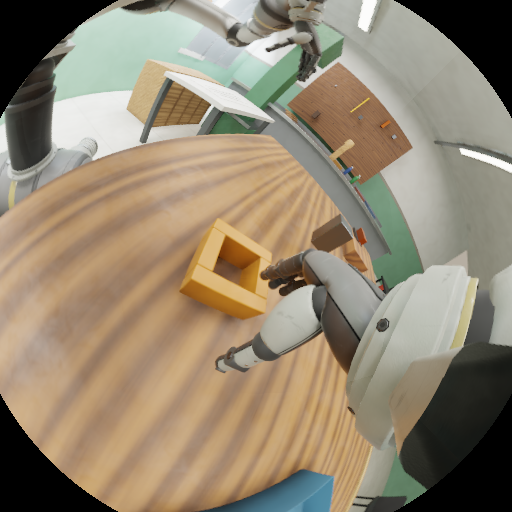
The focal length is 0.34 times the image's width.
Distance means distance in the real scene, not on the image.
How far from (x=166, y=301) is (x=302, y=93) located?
4152mm

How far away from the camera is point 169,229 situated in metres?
0.229

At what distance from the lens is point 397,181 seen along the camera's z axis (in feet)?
9.604

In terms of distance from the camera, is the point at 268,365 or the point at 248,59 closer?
the point at 268,365

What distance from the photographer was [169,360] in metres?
0.153

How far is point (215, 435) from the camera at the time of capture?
127mm

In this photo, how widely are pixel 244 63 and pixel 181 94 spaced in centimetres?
321.1

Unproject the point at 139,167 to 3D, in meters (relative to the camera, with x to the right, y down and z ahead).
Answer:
(-0.204, -0.155, 0.232)

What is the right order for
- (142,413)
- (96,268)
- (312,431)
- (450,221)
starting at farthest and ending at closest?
(450,221) → (312,431) → (96,268) → (142,413)

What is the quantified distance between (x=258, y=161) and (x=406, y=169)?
4.414 meters

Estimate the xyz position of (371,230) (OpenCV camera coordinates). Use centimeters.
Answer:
(187.4, -41.4, 239.6)

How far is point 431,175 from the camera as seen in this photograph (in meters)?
2.358

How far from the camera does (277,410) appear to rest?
0.631 feet

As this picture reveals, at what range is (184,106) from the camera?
1411 mm

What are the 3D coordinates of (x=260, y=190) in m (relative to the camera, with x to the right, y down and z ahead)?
(0.012, -0.178, 0.453)

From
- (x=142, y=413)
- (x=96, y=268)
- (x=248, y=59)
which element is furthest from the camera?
(x=248, y=59)

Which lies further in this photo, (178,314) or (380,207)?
(380,207)

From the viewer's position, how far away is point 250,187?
16.80 inches

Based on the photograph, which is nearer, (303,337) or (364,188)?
(303,337)

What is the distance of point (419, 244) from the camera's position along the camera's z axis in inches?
135.49

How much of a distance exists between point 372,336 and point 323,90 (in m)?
4.176

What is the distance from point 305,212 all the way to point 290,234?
199mm

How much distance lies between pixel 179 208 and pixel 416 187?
16.363 ft
